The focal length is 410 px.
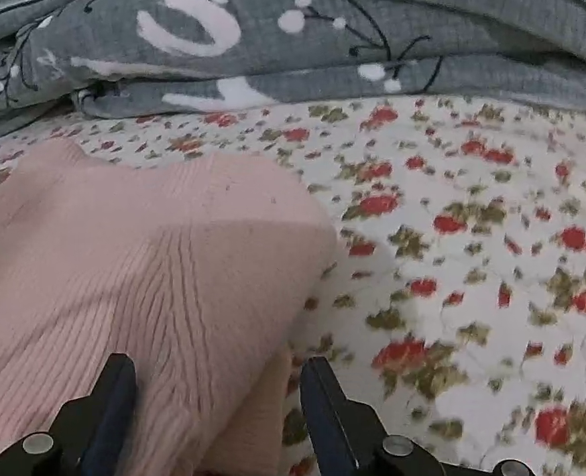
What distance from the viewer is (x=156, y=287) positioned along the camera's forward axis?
0.455ft

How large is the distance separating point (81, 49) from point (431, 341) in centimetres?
37.9

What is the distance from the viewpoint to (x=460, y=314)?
170mm

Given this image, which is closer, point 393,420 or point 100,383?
point 100,383

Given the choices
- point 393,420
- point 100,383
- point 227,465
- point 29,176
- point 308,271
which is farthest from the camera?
point 29,176

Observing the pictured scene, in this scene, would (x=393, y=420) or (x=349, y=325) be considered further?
(x=349, y=325)

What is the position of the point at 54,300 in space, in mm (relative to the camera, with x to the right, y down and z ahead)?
(-89, 23, 136)

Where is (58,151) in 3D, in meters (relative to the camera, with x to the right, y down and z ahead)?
(-0.165, -0.065, 0.257)

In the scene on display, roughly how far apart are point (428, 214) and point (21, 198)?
23.9cm

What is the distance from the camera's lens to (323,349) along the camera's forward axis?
167mm

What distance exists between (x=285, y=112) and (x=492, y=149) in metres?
0.17

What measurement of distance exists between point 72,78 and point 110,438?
0.40 m

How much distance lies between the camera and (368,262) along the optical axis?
0.671 ft

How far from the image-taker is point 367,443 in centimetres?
8.0

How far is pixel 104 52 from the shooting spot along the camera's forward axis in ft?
1.08

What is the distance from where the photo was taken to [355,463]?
7.4 cm

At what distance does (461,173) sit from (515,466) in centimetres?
21.2

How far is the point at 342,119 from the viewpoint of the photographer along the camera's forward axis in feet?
1.05

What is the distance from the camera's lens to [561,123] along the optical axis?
0.29 metres

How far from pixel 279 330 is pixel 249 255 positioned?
0.03m

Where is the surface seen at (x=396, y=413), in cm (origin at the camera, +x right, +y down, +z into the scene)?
(4.0, 6.3, 13.8)

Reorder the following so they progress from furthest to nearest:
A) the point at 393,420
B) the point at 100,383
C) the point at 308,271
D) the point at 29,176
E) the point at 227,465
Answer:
the point at 29,176 → the point at 308,271 → the point at 393,420 → the point at 227,465 → the point at 100,383
